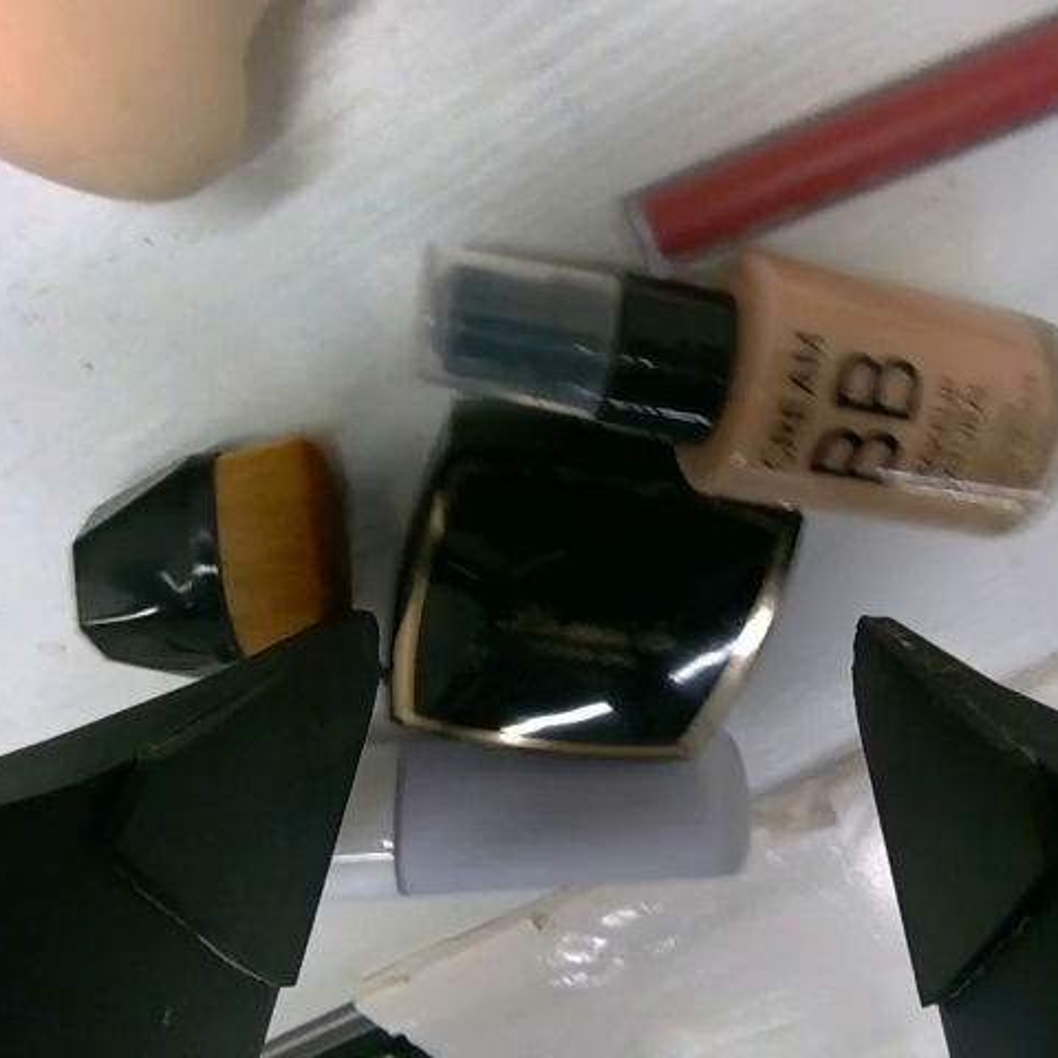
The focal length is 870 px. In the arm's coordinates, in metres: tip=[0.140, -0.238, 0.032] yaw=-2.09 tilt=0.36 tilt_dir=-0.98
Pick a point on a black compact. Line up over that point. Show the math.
Black compact: at (587, 607)
Where the gripper would land: (610, 629)
Error right in the picture ~ -0.004 m
Error up in the picture ~ 0.005 m
Picture right, in the arm's axes = (cos(yaw), sin(yaw)) = (cos(-2.09), sin(-2.09)) = (-0.496, -0.868)
Picture up, in the arm's axes = (-sin(yaw), cos(yaw)) = (0.868, -0.496)
Move = error right * picture right + error up * picture up = -0.004 * (-0.496, -0.868) + 0.005 * (0.868, -0.496) = (0.006, 0.001) m
Goal = tip + move = (0.140, -0.238) + (0.006, 0.001) = (0.146, -0.237) m
Distance to move = sqrt(0.006**2 + 0.001**2) = 0.006 m
Lined up already (within 0.02 m)? 0.006 < 0.02, so yes
